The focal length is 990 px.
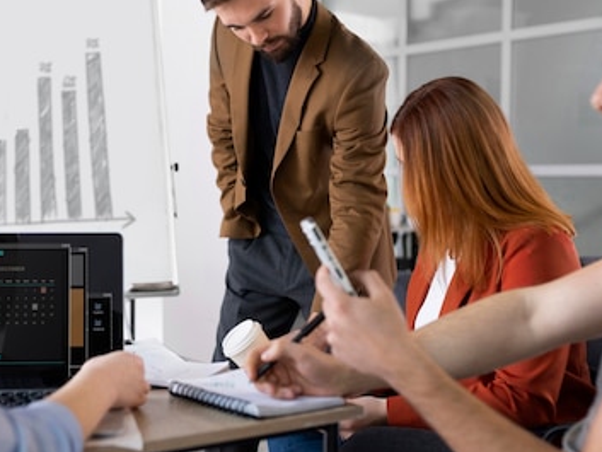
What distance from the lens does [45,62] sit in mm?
3165

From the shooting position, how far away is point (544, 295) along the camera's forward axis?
151 centimetres

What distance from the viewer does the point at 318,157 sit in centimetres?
260

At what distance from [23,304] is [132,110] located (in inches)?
64.6

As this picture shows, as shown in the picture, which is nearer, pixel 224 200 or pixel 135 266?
pixel 224 200

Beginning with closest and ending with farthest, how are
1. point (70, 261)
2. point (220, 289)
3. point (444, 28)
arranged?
point (70, 261) → point (220, 289) → point (444, 28)

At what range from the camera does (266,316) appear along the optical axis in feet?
8.66

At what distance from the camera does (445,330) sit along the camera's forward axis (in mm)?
1555

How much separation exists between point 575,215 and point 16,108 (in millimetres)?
5009

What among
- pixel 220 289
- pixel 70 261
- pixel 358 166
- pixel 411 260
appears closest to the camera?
pixel 70 261

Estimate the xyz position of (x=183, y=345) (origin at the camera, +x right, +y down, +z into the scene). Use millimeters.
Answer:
(-498, 505, 4163)

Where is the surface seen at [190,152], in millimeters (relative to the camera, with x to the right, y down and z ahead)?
(-467, -309, 4156)

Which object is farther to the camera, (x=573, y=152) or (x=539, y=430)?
(x=573, y=152)

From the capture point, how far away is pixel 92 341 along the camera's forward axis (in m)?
1.82

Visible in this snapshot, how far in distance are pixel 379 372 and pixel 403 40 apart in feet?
24.7

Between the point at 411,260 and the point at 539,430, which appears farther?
the point at 411,260

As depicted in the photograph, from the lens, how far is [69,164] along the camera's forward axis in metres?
3.10

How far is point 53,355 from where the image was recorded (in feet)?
5.55

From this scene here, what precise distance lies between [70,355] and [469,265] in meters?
0.75

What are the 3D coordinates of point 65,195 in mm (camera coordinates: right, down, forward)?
(-741, -97, 3085)

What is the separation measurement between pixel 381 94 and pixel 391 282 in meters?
0.52

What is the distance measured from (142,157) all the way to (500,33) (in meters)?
4.91

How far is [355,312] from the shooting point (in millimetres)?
1158
